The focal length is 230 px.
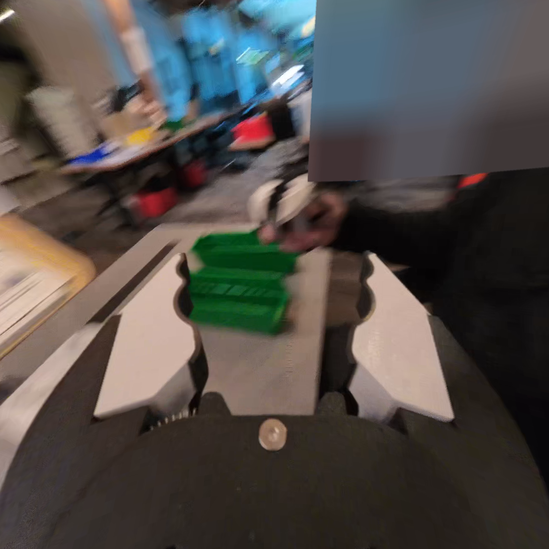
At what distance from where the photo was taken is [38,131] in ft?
11.348

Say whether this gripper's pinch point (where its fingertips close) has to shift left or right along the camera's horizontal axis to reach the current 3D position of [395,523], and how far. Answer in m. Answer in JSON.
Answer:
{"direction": "right", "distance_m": 0.020}

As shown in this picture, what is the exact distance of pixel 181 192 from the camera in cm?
338.7

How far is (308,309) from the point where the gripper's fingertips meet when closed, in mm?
423

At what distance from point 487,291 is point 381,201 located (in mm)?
2460

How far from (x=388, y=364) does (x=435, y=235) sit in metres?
0.426

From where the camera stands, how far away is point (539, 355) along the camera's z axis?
19.3 cm

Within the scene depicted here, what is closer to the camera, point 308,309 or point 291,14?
point 308,309

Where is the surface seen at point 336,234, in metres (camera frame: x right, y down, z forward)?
(0.100, -0.065, 0.371)

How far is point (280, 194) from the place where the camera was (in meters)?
0.284

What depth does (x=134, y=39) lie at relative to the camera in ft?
11.009

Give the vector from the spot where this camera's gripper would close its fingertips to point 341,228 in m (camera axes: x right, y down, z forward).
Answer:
(0.109, -0.059, 0.226)

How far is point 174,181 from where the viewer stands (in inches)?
131.12

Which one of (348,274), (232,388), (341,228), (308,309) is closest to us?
(341,228)

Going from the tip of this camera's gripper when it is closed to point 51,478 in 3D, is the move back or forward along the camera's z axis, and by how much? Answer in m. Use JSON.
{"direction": "back", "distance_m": 0.105}

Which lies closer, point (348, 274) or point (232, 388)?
point (232, 388)

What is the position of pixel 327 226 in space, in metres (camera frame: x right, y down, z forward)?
(0.076, -0.069, 0.327)

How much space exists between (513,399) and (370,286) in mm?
235

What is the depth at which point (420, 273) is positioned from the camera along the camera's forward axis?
470 mm

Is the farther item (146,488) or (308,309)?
(308,309)

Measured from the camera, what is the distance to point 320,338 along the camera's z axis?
0.490 metres

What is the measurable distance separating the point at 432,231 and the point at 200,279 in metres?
0.504

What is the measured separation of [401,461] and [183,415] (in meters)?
0.059

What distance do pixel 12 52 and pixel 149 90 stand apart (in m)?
3.568

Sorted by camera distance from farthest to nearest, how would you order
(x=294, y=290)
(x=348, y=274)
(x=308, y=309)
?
1. (x=348, y=274)
2. (x=294, y=290)
3. (x=308, y=309)

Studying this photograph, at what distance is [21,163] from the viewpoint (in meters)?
3.512

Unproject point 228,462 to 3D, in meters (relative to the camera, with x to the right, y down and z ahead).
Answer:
(-0.009, 0.037, 0.045)
